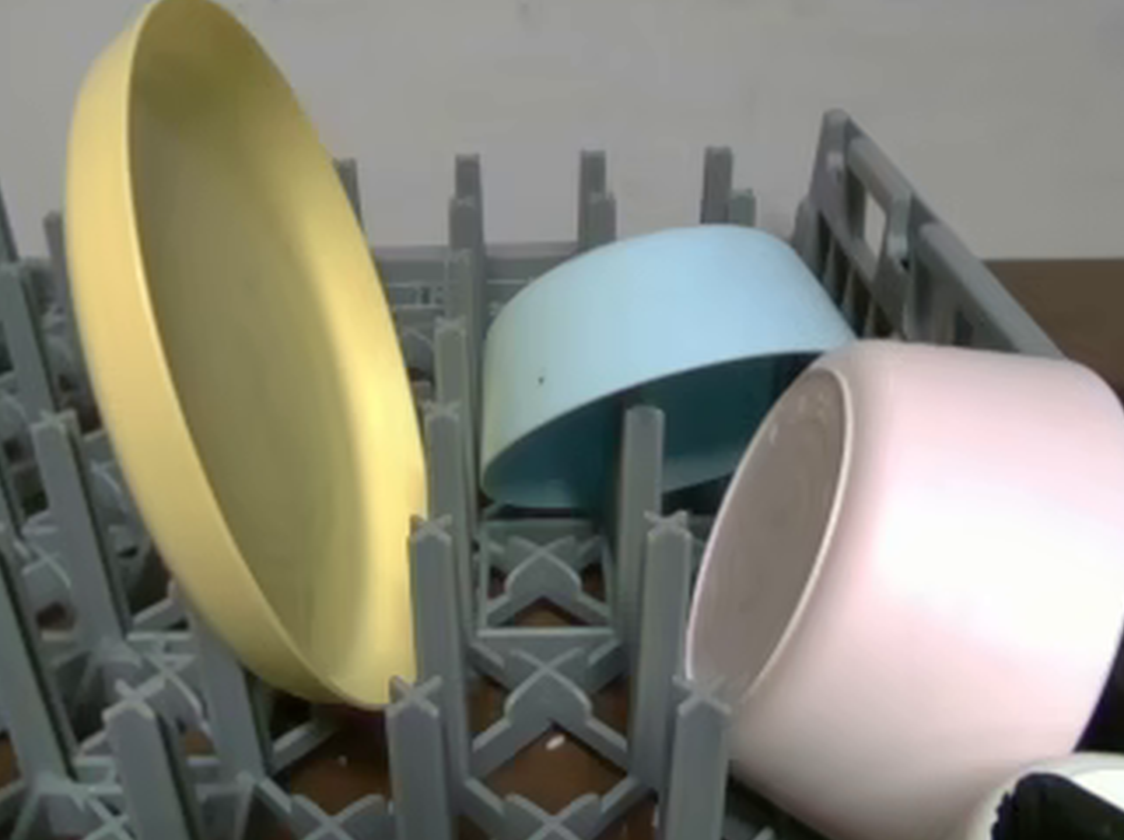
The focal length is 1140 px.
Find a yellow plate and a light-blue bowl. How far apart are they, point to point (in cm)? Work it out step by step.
Yellow plate: at (243, 362), depth ≈ 31.7 cm
Light-blue bowl: at (674, 320), depth ≈ 29.9 cm
Gap in the image plane ≈ 11.7 cm
Depth gap = 31.7 - 29.9 = 1.8 cm
Total distance = √(gap in the image plane² + depth gap²) = √(11.7² + 1.8²) = 11.8 cm
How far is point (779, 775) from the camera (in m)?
0.231
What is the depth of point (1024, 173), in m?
0.569
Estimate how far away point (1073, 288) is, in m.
0.562
